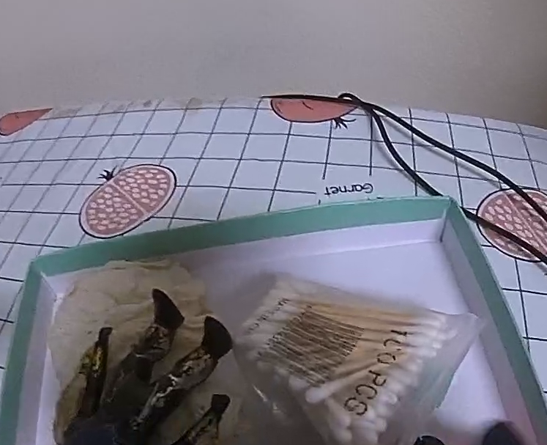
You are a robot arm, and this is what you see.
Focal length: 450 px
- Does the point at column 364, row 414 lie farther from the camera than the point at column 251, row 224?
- no
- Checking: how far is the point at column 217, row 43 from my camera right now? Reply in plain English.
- About 374 mm.
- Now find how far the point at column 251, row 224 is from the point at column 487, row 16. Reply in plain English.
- Close to 262 mm.
